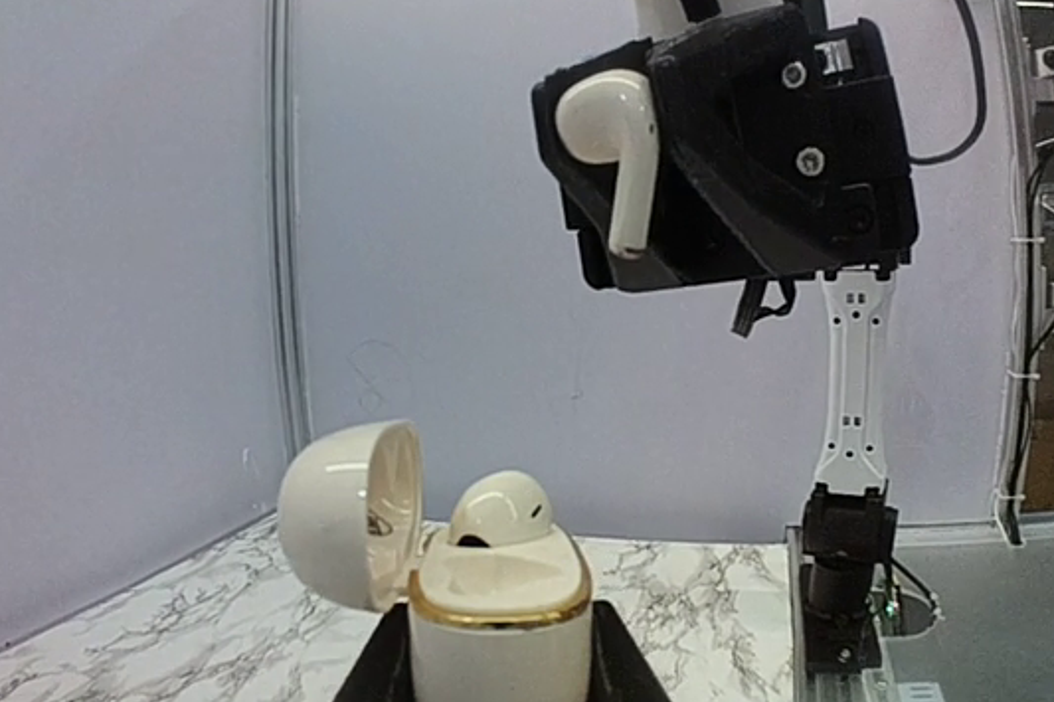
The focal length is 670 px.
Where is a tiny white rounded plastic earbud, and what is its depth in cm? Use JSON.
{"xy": [608, 123], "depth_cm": 10.3}
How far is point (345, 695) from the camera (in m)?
0.067
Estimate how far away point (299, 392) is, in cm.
100.9
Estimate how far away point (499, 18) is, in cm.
85.2
